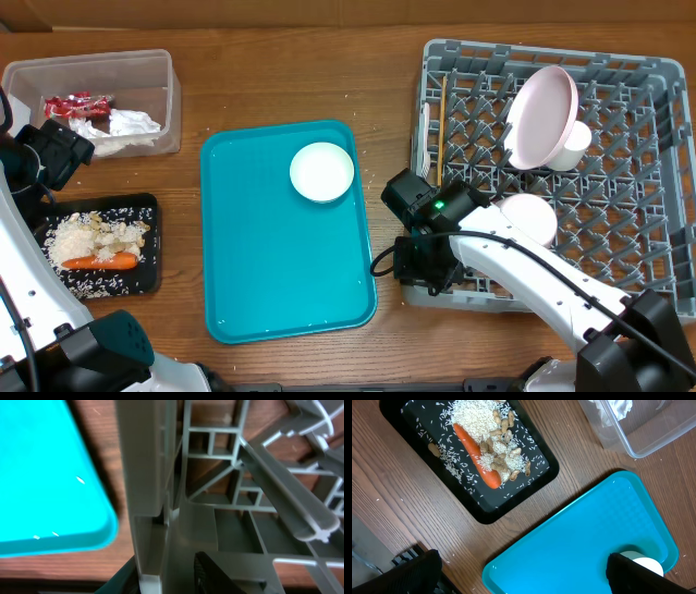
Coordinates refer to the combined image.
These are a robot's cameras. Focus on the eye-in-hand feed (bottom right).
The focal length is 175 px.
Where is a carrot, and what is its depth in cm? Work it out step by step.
Pixel: (475, 454)
Opposite edges: (457, 423), (497, 487)
Apparent span = √((497 - 457)² + (487 - 423)²) = 75 px
Physical span ≈ 13.4 cm
Depth = focal length × physical span / apparent span = 175 × 13.4 / 75 = 31.3 cm
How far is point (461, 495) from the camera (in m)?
0.34
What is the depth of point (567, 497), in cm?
37.7
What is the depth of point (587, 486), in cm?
37.4
